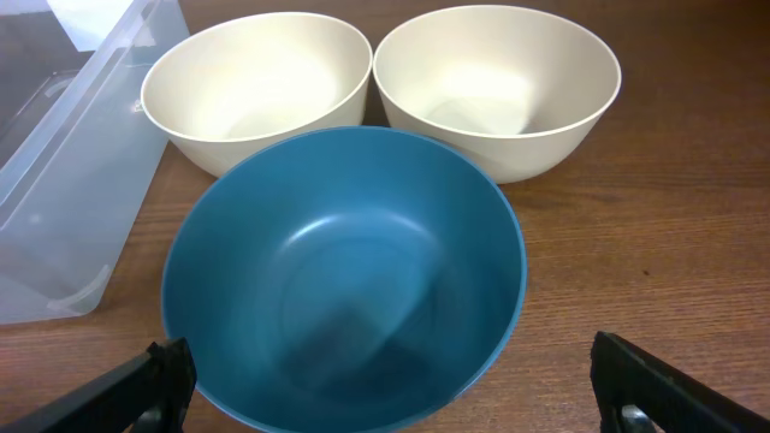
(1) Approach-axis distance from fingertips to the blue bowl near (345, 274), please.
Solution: around 13 cm
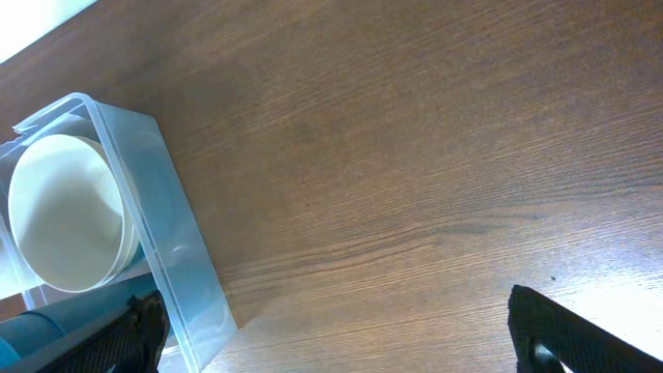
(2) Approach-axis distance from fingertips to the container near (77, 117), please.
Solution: around 27 cm
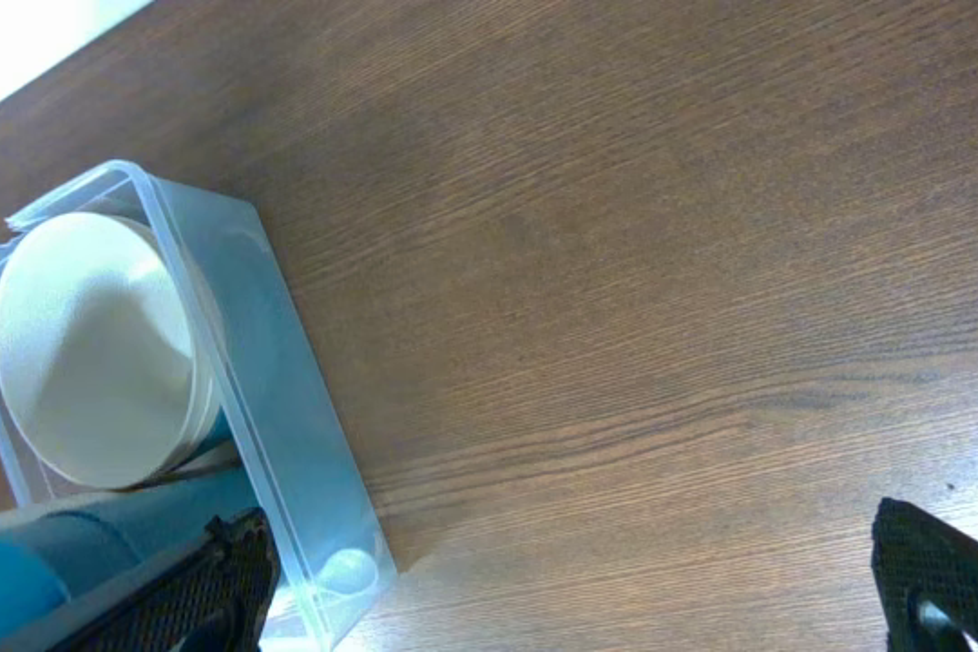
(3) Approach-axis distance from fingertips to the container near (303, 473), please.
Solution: around 21 cm
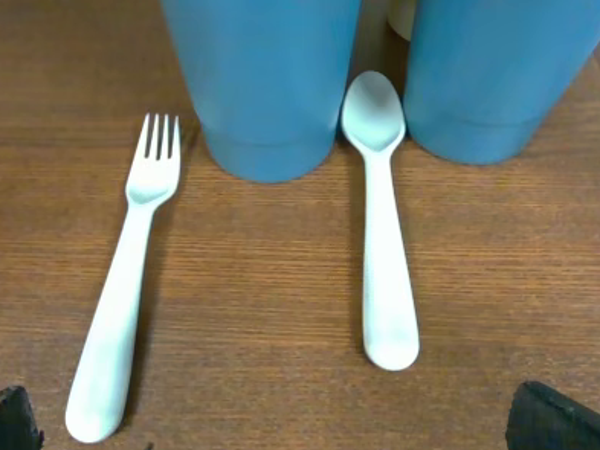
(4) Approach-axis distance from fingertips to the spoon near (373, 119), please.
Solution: around 19 cm
